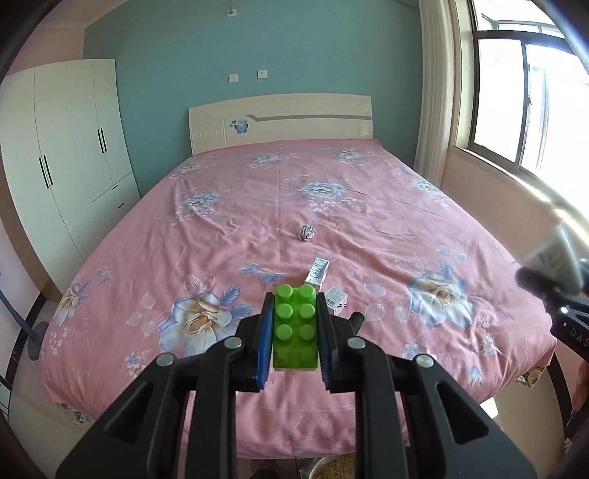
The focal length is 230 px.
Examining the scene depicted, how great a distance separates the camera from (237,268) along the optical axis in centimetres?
61.8

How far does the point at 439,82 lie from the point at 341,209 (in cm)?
167.8

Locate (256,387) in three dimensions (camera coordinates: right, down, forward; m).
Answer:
(-0.013, 0.046, 0.061)

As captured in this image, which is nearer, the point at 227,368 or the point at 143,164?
the point at 227,368

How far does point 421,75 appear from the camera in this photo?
5.075ft

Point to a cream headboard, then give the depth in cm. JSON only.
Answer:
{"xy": [279, 119], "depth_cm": 184.3}

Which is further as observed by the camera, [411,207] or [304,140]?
[304,140]

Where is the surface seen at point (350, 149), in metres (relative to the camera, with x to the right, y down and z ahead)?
(0.434, -0.775, 1.679)

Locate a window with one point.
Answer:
[529, 103]

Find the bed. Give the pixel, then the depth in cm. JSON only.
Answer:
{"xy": [258, 206], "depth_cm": 92.7}

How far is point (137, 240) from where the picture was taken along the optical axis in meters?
0.764

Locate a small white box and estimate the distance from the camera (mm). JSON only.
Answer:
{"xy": [336, 299], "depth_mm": 476}

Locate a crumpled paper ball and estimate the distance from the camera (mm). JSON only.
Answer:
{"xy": [306, 233], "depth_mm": 708}

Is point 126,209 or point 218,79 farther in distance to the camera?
point 126,209

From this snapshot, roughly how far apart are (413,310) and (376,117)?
205.1 cm

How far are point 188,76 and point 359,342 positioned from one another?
2.454 meters

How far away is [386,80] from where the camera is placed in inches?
64.34

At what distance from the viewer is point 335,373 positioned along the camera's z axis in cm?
6.4

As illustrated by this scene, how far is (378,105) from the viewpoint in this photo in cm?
179.7

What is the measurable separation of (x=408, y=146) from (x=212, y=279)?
2308mm

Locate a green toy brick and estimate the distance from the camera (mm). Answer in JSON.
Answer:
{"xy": [295, 332], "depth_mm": 97}

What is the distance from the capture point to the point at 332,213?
0.848m

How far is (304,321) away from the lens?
9.8 cm
